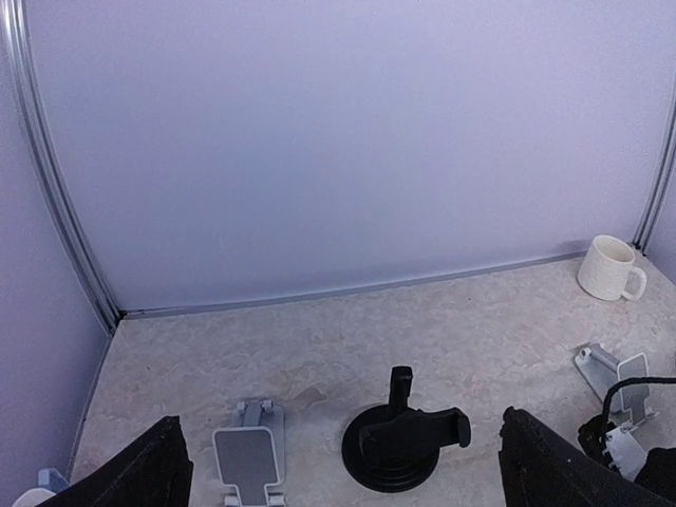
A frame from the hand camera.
three-part TCP move to the black stand at column 393, row 440 = 1.5 in to the right, 5.3 in down, 3.7 in forward
